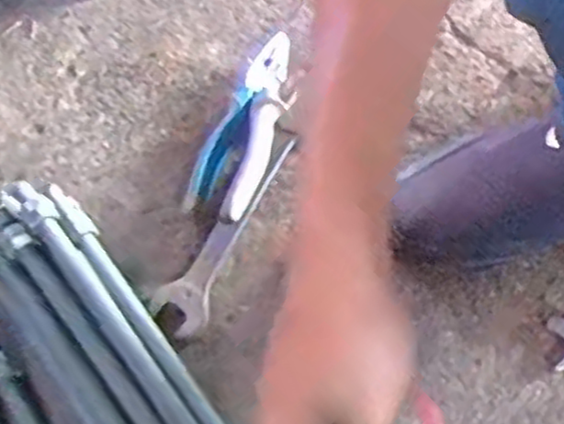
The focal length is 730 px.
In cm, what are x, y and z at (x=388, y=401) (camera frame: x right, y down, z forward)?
(4.4, 7.6, 30.4)

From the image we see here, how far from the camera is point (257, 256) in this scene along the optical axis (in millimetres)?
543

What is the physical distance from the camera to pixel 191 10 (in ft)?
2.204

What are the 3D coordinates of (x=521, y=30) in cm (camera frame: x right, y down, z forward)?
(21.1, -15.9, 61.3)

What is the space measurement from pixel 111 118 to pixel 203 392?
24.3 centimetres

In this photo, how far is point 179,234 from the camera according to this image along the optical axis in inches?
22.06

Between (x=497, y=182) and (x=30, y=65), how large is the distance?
0.415 m

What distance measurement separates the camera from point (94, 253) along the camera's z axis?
526 millimetres

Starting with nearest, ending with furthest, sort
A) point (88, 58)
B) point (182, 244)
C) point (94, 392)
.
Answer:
point (94, 392) → point (182, 244) → point (88, 58)

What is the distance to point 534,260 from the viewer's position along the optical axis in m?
0.519

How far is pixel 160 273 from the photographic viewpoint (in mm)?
544

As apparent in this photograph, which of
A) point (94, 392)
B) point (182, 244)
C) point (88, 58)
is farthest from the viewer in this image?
point (88, 58)

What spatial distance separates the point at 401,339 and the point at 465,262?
0.201m

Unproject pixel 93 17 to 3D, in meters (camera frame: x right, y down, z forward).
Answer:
(-0.168, -0.175, 0.674)

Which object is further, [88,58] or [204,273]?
[88,58]

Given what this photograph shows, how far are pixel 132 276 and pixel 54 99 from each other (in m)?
0.184

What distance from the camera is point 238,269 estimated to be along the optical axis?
539 millimetres

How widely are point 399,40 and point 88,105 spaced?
1.185 feet

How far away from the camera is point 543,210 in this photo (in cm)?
48.1

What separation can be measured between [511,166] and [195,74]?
0.288m

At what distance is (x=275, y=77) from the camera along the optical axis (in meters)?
0.596

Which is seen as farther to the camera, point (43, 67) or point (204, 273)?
point (43, 67)
